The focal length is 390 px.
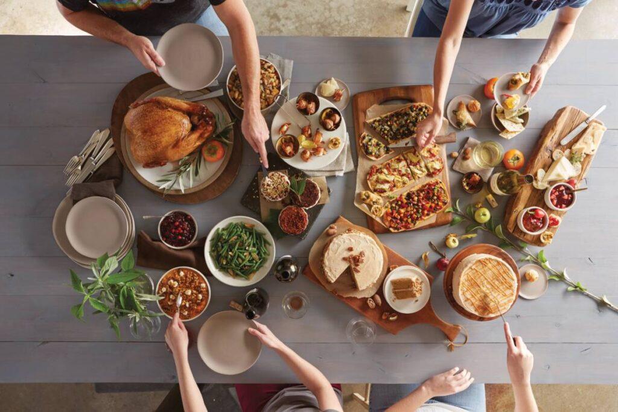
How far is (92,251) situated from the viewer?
6.73 feet

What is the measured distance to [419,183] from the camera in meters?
2.15

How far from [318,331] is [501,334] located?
1.00m

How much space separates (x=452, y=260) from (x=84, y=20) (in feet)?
7.66

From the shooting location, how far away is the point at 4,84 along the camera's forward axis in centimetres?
216

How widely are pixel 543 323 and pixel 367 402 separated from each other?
139 centimetres

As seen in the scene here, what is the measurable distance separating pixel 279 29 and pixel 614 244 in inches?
116

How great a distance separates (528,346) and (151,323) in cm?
204

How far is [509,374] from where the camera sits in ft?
6.94

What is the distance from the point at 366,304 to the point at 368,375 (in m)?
0.39

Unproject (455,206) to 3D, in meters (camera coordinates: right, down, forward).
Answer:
(0.81, 0.00, 2.16)

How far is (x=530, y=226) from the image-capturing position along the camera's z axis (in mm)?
2084

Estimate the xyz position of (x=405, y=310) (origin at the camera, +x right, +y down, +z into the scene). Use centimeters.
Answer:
(51, 55, 206)

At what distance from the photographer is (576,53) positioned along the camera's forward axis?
2.22m

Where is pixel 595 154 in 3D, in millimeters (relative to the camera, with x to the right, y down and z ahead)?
(1612, -288, 2191)

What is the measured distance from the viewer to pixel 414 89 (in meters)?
2.18

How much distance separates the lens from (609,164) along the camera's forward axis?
2.20m

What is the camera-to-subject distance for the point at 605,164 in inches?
86.4
